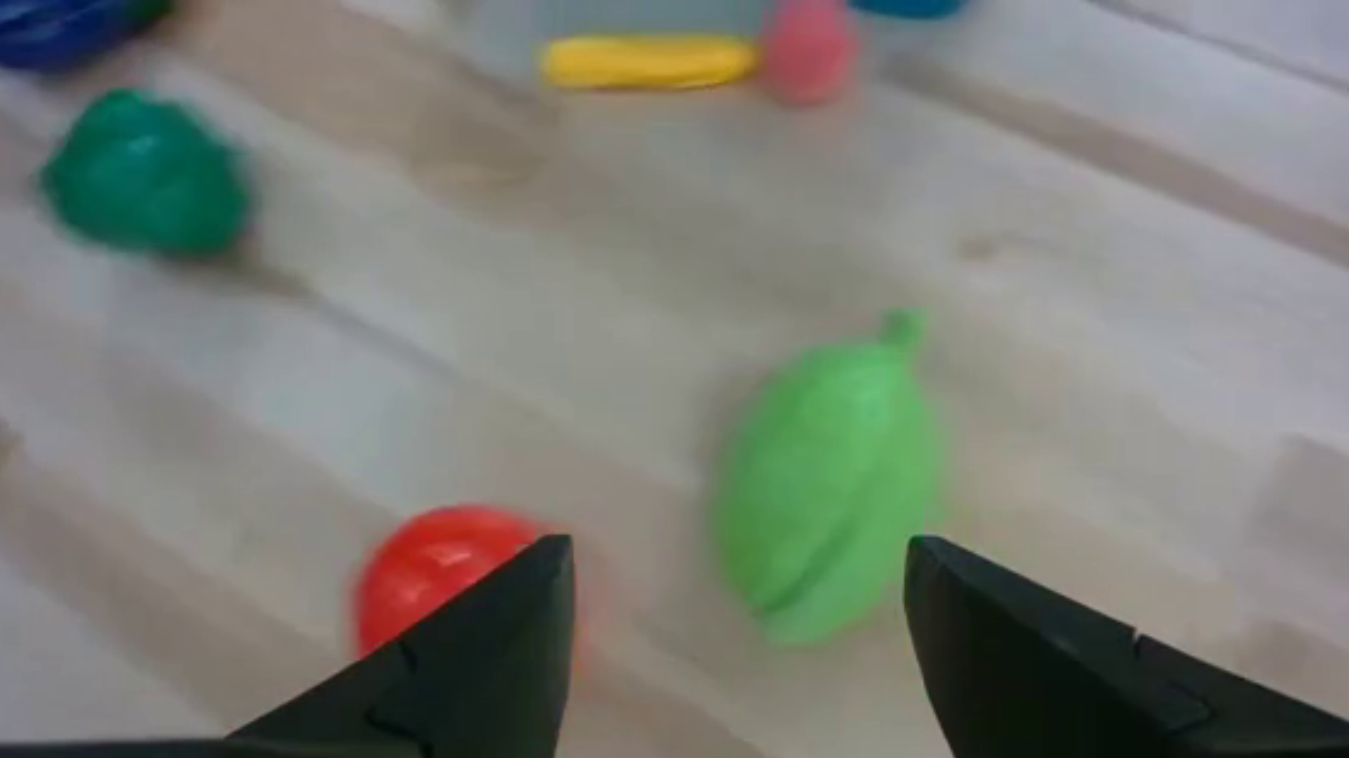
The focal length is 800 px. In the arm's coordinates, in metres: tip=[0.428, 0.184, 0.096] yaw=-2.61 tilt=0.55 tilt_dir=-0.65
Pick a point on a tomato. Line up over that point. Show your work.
Tomato: at (460, 538)
Going straight down, the gripper lands at: (802, 562)
Error right in the image: about -0.083 m
Error up in the image: about 0.006 m
Image right, in the arm's axes = (cos(yaw), sin(yaw)) = (cos(-2.61), sin(-2.61)) = (-0.862, -0.507)
Image up, in the arm's axes = (-sin(yaw), cos(yaw)) = (0.507, -0.862)
Move = error right * image right + error up * image up = -0.083 * (-0.862, -0.507) + 0.006 * (0.507, -0.862) = (0.075, 0.037) m
Target = tip + move = (0.428, 0.184) + (0.075, 0.037) = (0.503, 0.221) m
Length of the move = sqrt(0.075^2 + 0.037^2) = 0.084 m
Lined up to begin with (within 0.02 m)? 0.084 >= 0.02, so no
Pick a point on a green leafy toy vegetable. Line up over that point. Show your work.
Green leafy toy vegetable: at (827, 477)
Going straight down, the gripper lands at: (802, 562)
Error right in the image: about 0.006 m
Error up in the image: about 0.018 m
Image right, in the arm's axes = (cos(yaw), sin(yaw)) = (cos(-2.61), sin(-2.61)) = (-0.862, -0.507)
Image up, in the arm's axes = (-sin(yaw), cos(yaw)) = (0.507, -0.862)
Move = error right * image right + error up * image up = 0.006 * (-0.862, -0.507) + 0.018 * (0.507, -0.862) = (0.004, -0.019) m
Target = tip + move = (0.428, 0.184) + (0.004, -0.019) = (0.432, 0.165) m
Length of the move = sqrt(0.004^2 + (-0.019)^2) = 0.019 m
Lined up to begin with (within 0.02 m)? 0.019 < 0.02, so yes
